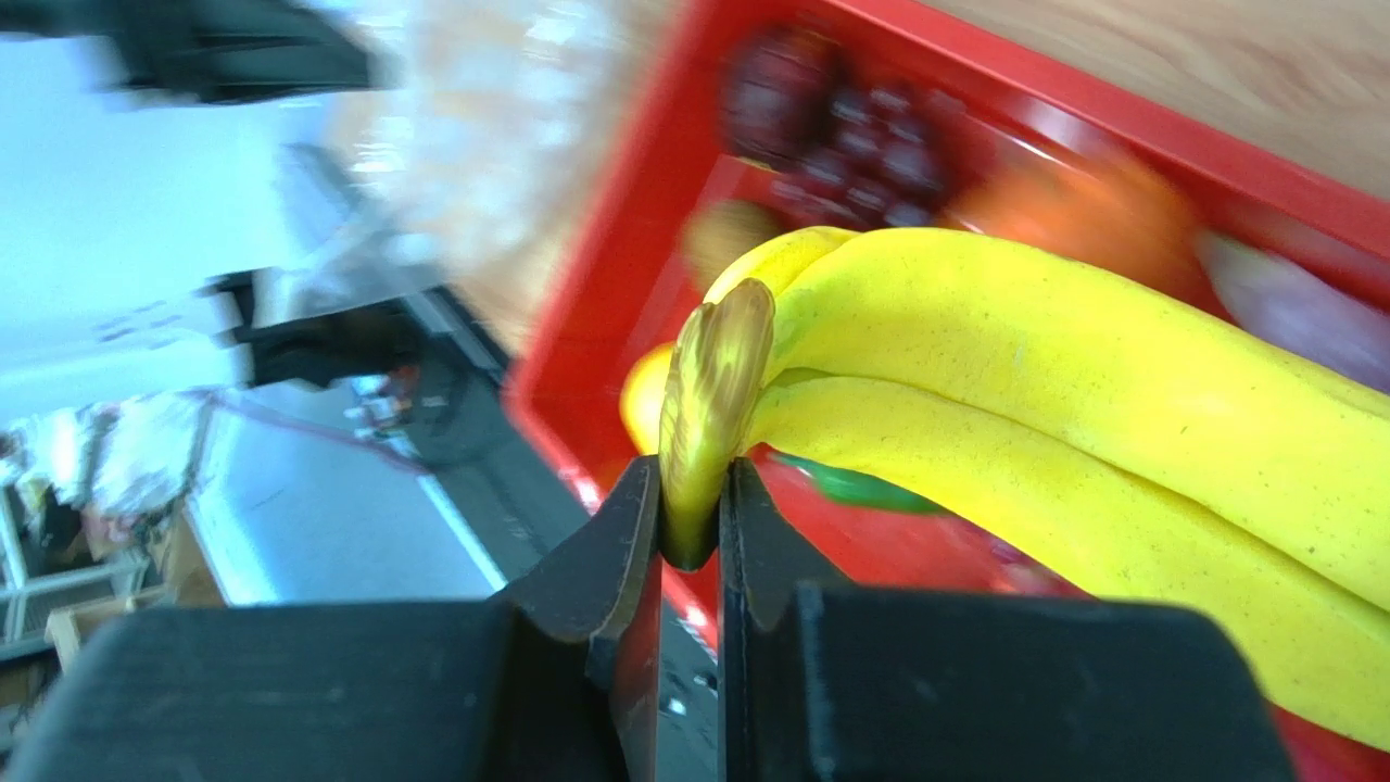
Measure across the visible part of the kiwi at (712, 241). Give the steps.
Physical size ~ 5.3 cm
Edge pixels: (685, 262), (761, 205)
Size in the image = sqrt((761 - 685)**2 + (262 - 205)**2) = 95 px
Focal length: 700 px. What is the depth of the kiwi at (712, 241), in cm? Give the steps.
Depth = focal length * physical size / size in the image = 700 * 5.3 / 95 = 39.1 cm
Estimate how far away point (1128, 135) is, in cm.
23.8
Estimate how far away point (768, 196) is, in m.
0.404
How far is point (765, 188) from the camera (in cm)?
40.5
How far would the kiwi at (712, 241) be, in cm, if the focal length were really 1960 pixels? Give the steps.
Depth = focal length * physical size / size in the image = 1960 * 5.3 / 95 = 109.3 cm
